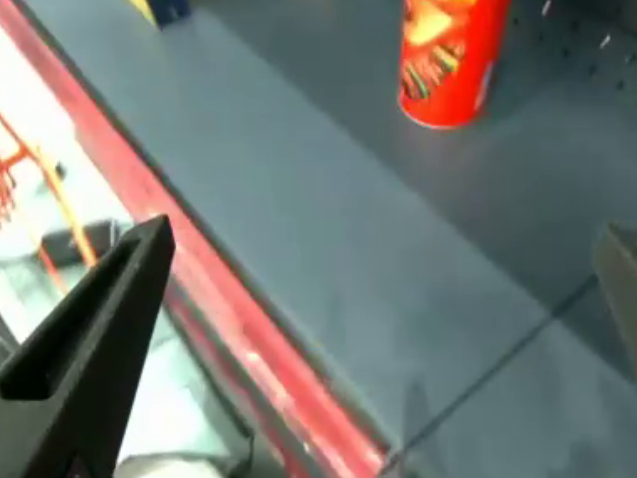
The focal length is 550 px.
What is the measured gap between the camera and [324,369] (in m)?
0.331

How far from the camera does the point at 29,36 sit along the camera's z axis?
54.0 centimetres

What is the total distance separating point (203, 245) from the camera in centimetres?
38.4

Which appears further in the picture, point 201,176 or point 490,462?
point 201,176

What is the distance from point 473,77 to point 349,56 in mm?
128

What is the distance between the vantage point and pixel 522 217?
374mm

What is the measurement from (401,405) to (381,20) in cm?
34.2

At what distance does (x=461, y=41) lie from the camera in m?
0.354

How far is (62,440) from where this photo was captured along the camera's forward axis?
0.076 meters

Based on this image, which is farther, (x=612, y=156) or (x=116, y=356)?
(x=612, y=156)

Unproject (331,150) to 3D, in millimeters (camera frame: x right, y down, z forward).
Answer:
(10, -68, 421)

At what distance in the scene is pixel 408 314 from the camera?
34.4 centimetres

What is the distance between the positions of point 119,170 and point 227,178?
0.096m

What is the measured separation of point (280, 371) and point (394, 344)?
76mm

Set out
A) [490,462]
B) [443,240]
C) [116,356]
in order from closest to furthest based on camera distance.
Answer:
1. [116,356]
2. [490,462]
3. [443,240]

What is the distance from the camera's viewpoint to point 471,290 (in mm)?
348

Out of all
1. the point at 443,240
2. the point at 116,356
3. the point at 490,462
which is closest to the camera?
the point at 116,356

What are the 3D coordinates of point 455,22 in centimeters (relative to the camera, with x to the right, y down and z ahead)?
(8.6, -13.5, 34.1)

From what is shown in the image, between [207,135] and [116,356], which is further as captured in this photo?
[207,135]

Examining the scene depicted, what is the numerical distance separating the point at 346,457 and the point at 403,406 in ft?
0.153

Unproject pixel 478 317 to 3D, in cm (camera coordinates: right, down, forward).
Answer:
(10.0, 4.9, 33.8)

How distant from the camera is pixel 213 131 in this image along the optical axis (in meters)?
0.443

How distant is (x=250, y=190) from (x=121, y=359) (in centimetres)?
31.9
